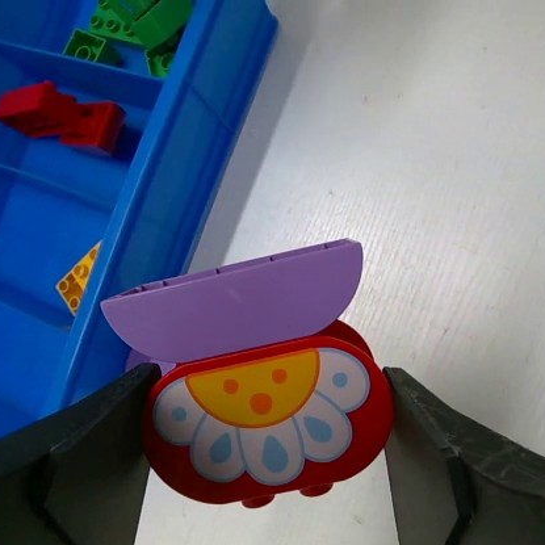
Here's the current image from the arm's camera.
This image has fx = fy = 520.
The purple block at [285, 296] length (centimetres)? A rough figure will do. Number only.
6
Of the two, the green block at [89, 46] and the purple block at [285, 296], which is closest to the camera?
purple block
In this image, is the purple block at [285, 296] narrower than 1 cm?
No
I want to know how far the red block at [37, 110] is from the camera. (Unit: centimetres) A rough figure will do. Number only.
35
